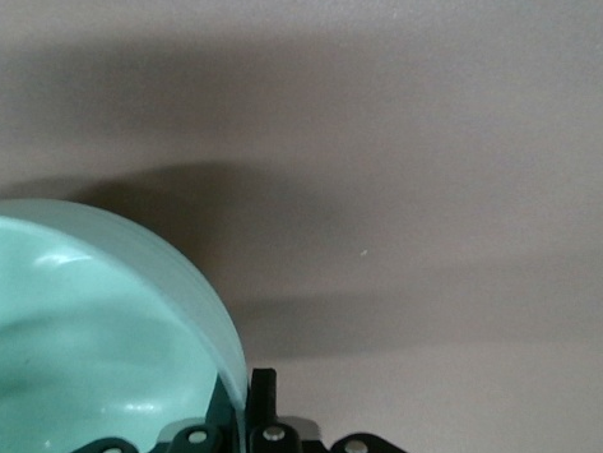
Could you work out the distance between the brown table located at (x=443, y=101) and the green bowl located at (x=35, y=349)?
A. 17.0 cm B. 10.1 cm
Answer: A
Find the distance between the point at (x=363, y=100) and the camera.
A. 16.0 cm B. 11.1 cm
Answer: A
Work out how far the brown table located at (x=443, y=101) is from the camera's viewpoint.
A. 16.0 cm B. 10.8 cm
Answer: A
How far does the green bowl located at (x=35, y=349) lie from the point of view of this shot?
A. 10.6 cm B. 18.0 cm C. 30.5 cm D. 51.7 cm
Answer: B
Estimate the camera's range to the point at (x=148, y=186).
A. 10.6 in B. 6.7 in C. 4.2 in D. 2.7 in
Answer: B
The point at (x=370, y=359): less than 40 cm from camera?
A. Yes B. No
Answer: A
